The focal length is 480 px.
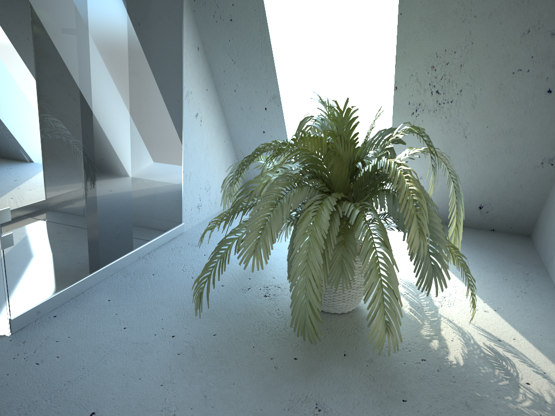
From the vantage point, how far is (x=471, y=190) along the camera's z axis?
9.90 ft

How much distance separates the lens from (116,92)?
6.85ft

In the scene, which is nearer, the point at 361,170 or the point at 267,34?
the point at 361,170

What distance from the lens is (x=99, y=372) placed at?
5.10 feet

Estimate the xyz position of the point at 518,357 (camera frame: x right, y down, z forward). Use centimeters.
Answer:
(89, 56, 178)

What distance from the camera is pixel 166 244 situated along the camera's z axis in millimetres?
2655

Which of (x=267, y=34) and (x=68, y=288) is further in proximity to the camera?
(x=267, y=34)

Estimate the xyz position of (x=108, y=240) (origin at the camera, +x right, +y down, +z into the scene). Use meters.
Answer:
(-0.77, 0.15, 2.18)

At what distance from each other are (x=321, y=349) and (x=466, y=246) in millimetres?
1562

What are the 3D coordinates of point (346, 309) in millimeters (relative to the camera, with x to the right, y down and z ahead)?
(286, 418, 1989)

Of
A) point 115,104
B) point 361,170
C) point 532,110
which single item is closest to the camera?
point 361,170

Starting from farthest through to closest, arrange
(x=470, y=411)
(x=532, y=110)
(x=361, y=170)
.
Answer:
(x=532, y=110)
(x=361, y=170)
(x=470, y=411)

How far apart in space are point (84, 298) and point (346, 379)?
1.14 meters

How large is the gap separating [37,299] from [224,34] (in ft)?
5.44

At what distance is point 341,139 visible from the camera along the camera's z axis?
1.74 m

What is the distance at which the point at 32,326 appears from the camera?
5.86ft

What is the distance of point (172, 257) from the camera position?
2.49m

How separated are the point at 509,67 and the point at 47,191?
2120 mm

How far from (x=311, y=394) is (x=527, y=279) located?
5.10ft

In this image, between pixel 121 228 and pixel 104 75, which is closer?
pixel 104 75

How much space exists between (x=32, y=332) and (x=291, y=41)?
212 centimetres

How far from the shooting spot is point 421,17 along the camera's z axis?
2233 mm

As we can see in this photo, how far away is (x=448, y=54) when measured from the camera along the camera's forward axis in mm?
2340
